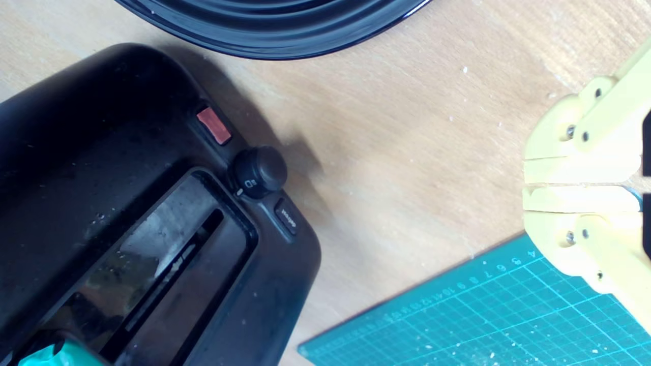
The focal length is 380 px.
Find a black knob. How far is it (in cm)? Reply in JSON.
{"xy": [261, 166], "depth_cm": 26.3}
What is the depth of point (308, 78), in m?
0.28
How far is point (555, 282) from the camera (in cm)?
30.7
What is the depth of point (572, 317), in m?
0.32
